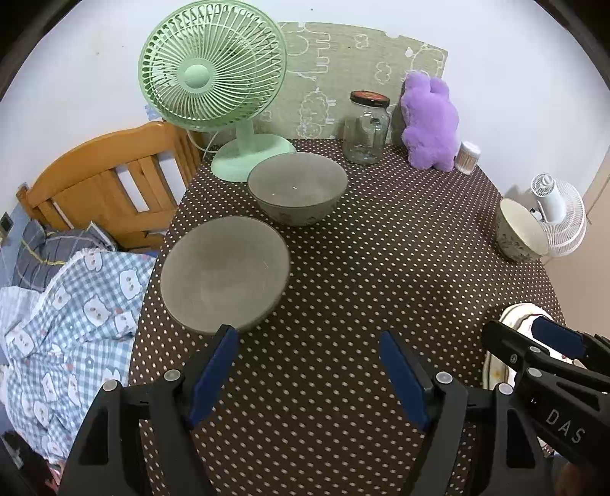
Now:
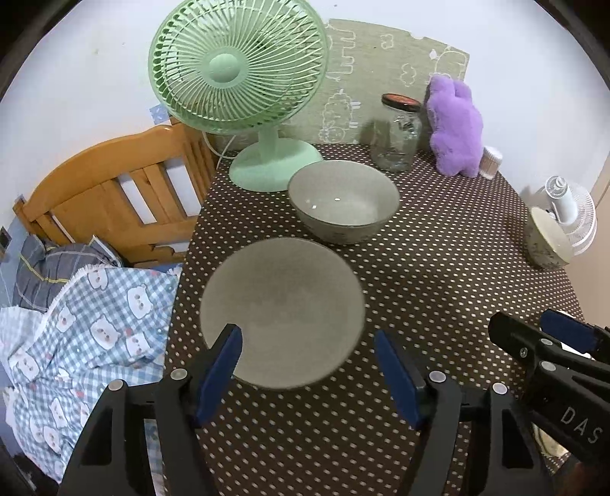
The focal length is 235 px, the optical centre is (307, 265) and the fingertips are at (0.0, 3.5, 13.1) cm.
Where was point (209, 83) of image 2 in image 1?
[185, 89]
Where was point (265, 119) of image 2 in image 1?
[236, 118]
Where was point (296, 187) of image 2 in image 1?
[255, 177]
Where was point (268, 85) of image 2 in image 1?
[234, 89]
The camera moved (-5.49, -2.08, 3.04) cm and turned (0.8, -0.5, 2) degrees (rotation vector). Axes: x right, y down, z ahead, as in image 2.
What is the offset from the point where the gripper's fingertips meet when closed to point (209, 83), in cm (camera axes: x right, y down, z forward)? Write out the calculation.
In image 1: (185, 89)
Lens distortion: too large to triangulate
Estimated depth ≈ 17.3 cm
Right of the camera ≈ -10.3 cm
Down from the camera ≈ -19.0 cm
Offset = (right, down, depth) − fingertips = (-10.3, -19.0, 17.3) − (0.0, 3.5, 13.1) = (-10.3, -22.5, 4.2) cm
Would the fingertips close on that exact spot? no
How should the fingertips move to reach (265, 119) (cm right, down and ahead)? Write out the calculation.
In image 1: (236, 118)
Lens distortion: too large to triangulate
Estimated depth ≈ 24.2 cm
Right of the camera ≈ -5.1 cm
Down from the camera ≈ -17.8 cm
Offset = (right, down, depth) − fingertips = (-5.1, -17.8, 24.2) − (0.0, 3.5, 13.1) = (-5.1, -21.3, 11.1) cm
Would the fingertips close on that exact spot? no
